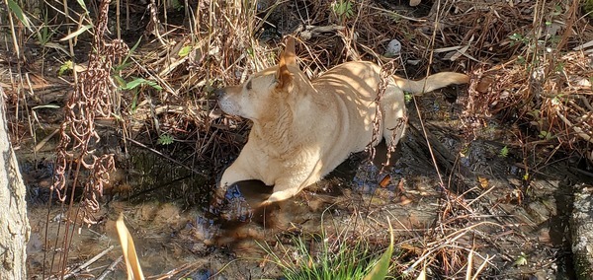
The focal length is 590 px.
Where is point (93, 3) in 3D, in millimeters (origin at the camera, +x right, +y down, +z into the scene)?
(-1756, -1183, 5090)

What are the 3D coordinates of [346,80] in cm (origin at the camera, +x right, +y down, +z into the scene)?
(39, -47, 462)

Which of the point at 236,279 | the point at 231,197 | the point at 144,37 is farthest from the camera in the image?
the point at 144,37

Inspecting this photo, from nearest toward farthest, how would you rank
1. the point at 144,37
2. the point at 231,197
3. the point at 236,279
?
1. the point at 236,279
2. the point at 231,197
3. the point at 144,37

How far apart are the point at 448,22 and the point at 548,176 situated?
1.98m

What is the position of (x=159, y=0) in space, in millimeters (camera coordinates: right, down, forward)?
(-1226, -1253, 5273)

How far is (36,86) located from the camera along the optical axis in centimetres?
477

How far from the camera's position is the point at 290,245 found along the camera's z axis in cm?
379

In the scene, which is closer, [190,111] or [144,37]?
[190,111]

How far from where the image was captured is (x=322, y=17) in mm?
5629

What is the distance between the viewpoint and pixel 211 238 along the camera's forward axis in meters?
3.81

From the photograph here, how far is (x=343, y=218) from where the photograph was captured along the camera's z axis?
4074mm

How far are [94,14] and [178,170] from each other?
2203mm

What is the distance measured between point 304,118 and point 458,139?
5.05 ft

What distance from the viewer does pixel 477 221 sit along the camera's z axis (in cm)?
404

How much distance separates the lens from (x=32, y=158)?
13.8 ft

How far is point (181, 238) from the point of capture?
12.4ft

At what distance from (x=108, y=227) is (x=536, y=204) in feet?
9.78

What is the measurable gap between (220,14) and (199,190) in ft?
4.22

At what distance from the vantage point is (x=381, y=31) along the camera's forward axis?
5.73 metres

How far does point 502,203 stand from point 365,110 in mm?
1249

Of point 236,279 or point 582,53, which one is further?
point 582,53

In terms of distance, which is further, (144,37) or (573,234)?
(144,37)
